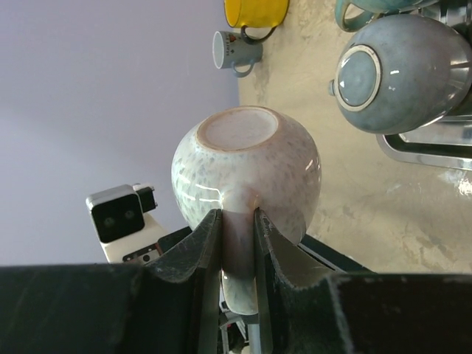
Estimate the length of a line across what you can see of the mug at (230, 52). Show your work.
Real size ≈ 9.5 cm
Endpoints: (212, 44), (255, 63)
Size in pixels = √((255 - 212)² + (63 - 44)²) = 47 px
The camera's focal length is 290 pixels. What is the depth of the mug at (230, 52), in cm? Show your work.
Distance from the camera = focal length × real size / size in pixels = 290 × 9.5 / 47 = 58.6 cm
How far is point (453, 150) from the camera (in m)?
0.256
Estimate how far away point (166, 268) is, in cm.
7.5
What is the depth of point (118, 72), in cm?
67.5
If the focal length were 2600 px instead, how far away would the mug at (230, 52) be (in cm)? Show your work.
Distance from the camera = focal length × real size / size in pixels = 2600 × 9.5 / 47 = 525.5 cm
